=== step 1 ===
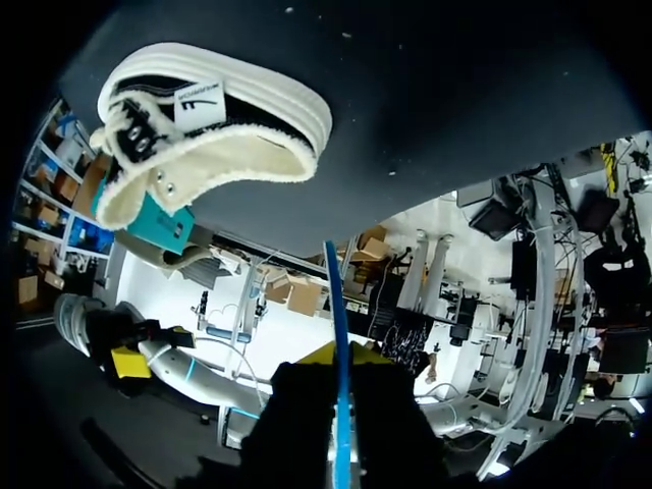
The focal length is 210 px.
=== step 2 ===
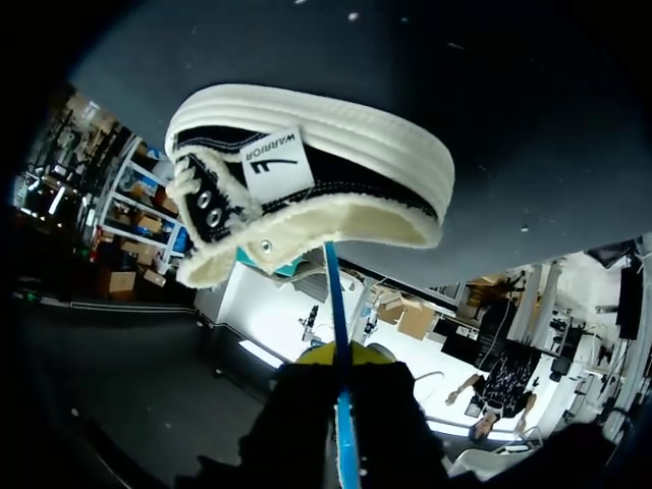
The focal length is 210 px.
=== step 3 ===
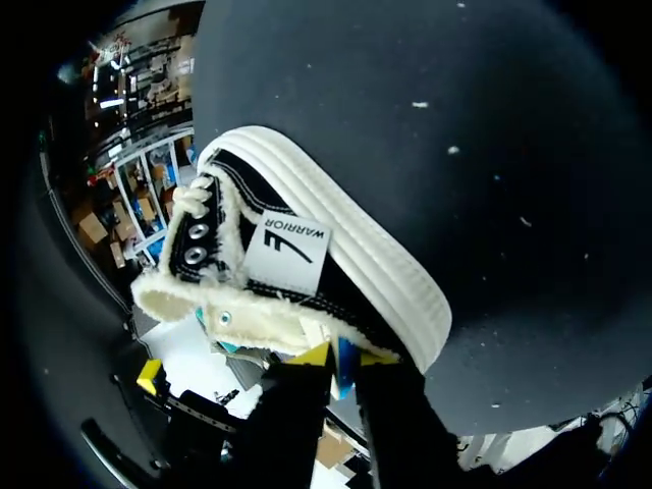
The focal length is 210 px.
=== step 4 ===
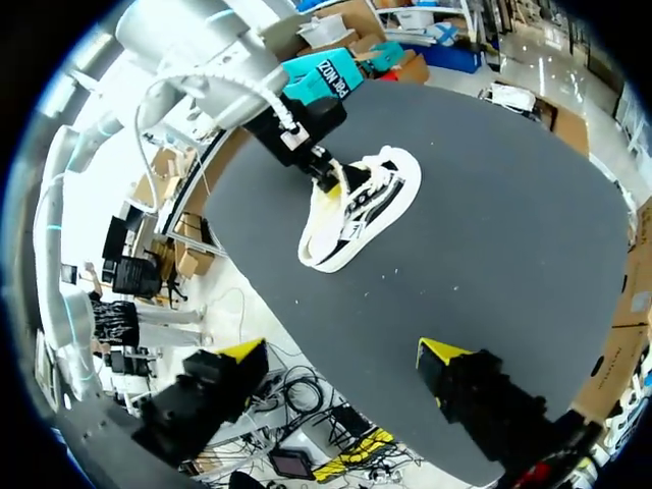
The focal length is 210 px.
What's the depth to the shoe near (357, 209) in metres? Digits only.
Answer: 0.310
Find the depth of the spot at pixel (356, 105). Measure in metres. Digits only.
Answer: 0.481
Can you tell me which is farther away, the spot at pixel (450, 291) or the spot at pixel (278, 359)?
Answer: spot at pixel (278, 359)
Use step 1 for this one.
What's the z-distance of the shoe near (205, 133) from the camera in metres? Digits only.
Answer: 0.091
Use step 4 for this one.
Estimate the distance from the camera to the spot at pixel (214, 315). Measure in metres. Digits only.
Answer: 1.685
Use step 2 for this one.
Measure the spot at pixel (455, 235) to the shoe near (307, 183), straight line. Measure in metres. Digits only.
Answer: 0.166
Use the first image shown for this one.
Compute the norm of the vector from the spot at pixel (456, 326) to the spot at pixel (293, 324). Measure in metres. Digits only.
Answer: 2.744
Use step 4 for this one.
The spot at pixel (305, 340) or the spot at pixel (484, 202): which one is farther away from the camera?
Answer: spot at pixel (305, 340)
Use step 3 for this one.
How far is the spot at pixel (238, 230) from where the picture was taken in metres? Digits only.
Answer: 0.098
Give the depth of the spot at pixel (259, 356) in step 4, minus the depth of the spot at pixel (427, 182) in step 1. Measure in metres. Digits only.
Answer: -0.094
